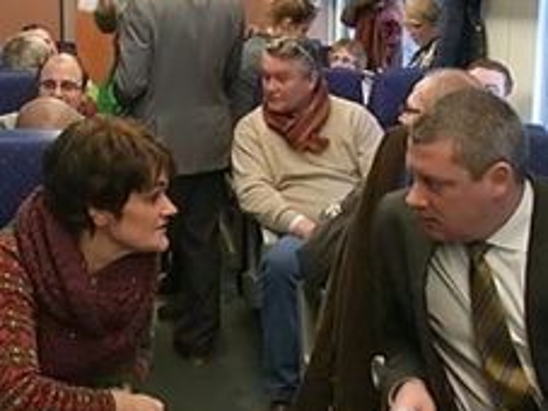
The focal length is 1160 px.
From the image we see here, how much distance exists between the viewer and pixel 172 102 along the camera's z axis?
15.0ft

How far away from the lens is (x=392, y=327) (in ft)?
8.83

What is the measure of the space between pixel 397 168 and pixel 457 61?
301 centimetres

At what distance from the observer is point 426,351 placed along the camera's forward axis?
8.41ft

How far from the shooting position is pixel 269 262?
4062mm

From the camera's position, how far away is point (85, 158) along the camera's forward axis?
2137 mm

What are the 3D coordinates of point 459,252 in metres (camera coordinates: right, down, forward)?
(0.39, 0.10, 2.49)

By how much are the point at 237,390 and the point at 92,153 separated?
2322 mm

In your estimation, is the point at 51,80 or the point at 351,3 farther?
the point at 351,3

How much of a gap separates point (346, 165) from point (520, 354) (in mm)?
1960

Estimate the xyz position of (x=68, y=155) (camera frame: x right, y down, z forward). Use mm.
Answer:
(-383, -93, 2150)

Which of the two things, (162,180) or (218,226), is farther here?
(218,226)

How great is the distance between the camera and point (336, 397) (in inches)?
111

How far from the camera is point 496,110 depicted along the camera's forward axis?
2393mm

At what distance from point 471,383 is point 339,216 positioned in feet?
3.97

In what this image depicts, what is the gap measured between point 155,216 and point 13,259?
0.28 metres

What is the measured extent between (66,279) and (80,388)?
203mm

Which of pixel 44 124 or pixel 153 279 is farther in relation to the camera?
pixel 44 124

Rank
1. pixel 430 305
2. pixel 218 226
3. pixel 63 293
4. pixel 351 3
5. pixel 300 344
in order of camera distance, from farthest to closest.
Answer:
pixel 351 3 → pixel 218 226 → pixel 300 344 → pixel 430 305 → pixel 63 293

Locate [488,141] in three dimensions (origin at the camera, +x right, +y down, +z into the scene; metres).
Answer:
(0.42, -0.13, 2.35)

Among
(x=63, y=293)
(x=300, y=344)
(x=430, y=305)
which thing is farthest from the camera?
(x=300, y=344)

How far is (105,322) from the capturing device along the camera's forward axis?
7.18 ft

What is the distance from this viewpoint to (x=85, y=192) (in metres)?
2.13
